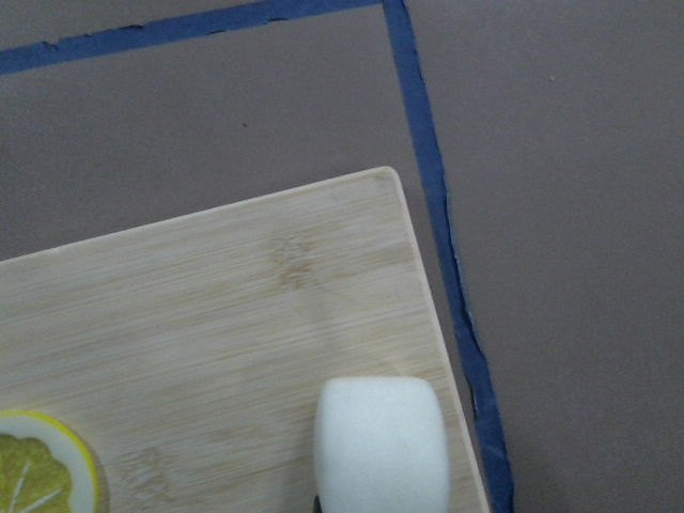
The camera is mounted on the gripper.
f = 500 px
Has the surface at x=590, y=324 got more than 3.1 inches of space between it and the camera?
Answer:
Yes.
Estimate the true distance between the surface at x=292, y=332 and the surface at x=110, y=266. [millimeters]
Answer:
Roughly 66 millimeters.
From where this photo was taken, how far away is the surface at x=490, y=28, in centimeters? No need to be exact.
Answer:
Roughly 20 centimeters.
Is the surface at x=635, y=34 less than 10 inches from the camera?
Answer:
Yes.
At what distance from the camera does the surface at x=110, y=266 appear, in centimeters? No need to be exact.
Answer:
Roughly 17 centimeters.
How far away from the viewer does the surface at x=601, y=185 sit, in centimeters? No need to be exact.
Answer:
Roughly 19 centimeters.
